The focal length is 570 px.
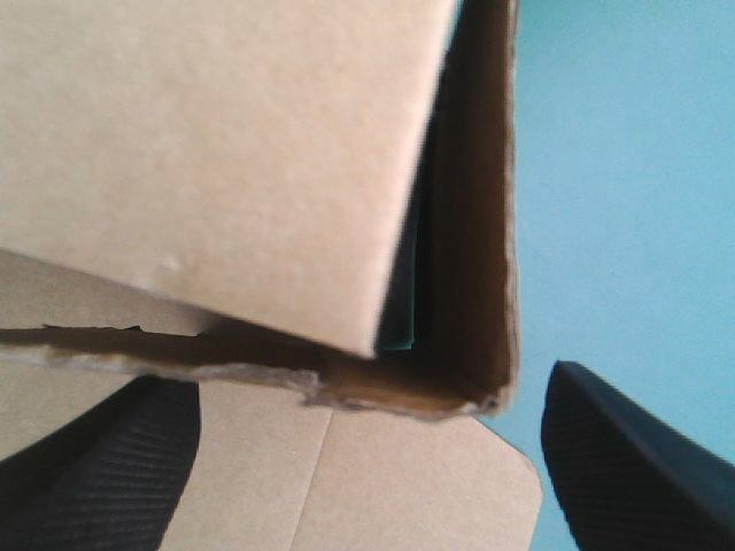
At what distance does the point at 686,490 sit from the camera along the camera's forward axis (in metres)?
0.074

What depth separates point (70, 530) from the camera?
0.072m

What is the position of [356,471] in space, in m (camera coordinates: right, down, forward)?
(-0.004, 0.099, 0.252)

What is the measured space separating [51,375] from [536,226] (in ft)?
0.748

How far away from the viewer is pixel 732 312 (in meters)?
0.257

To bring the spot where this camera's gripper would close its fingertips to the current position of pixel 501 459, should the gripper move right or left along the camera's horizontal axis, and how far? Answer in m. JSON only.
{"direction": "right", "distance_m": 0.058}

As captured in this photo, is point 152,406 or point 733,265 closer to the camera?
point 152,406

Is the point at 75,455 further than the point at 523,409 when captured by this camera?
No

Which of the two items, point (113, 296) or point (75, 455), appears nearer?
point (75, 455)

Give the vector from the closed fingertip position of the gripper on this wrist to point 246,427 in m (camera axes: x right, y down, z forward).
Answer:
(-0.055, 0.047, 0.131)

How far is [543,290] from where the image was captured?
0.851ft

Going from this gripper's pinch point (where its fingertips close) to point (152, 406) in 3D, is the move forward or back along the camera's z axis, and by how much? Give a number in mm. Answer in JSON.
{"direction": "back", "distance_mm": 25}

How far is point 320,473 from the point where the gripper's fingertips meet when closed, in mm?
148

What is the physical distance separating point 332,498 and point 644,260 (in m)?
0.176

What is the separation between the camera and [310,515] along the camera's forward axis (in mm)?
251

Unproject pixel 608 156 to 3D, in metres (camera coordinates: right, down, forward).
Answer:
(0.112, -0.043, 0.264)

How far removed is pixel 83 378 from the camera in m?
0.254

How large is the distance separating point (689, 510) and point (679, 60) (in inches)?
9.92

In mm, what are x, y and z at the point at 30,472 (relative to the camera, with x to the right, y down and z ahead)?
(-44, 29, 75)

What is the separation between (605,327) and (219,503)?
0.619 ft

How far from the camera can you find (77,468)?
0.076 metres

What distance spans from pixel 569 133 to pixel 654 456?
0.207m

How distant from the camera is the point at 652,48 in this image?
26.7cm

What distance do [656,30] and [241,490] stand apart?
11.14 inches

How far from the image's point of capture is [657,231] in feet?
0.855
